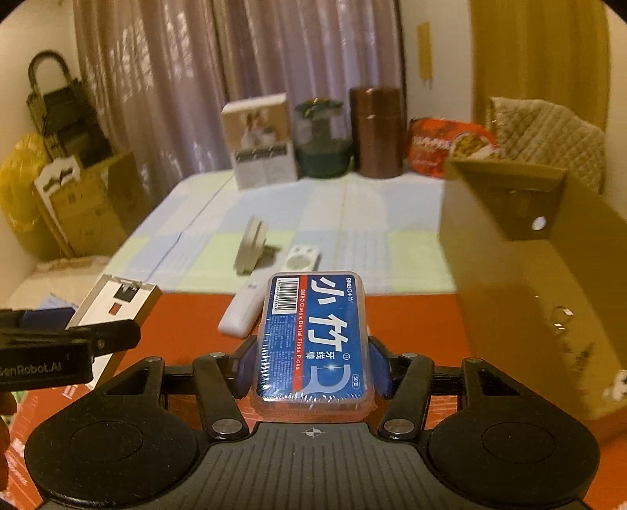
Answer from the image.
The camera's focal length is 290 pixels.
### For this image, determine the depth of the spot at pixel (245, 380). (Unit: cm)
10.2

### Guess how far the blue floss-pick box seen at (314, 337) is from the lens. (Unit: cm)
12.0

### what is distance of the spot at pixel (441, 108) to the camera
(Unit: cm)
76.2

